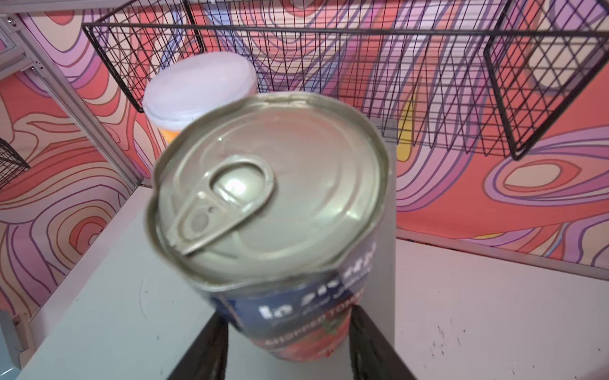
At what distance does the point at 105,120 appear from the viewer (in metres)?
0.59

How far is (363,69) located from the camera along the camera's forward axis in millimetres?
360

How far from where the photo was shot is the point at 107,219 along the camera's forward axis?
691 mm

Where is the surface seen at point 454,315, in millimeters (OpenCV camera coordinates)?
(265, 209, 469)

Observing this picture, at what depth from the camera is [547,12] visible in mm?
275

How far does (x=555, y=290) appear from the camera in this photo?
488mm

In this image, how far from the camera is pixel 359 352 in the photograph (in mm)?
85

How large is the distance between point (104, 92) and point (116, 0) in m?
0.27

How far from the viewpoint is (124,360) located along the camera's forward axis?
140 mm

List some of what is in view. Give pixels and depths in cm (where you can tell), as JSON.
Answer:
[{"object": "dark navy can", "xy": [270, 189]}, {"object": "white-lidded can", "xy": [199, 88], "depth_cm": 14.8}]

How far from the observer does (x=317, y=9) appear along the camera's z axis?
31.8 centimetres

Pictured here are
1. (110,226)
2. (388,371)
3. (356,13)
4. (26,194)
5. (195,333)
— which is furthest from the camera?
(110,226)

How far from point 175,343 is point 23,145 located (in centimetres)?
65.7

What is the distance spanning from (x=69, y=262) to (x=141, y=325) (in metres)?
0.70

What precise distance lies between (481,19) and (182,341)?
41.3 centimetres

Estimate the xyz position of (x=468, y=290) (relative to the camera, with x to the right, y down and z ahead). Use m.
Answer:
(0.304, 0.176, 0.492)

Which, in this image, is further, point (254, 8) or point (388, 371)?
point (254, 8)

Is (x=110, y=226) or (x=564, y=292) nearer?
(x=564, y=292)
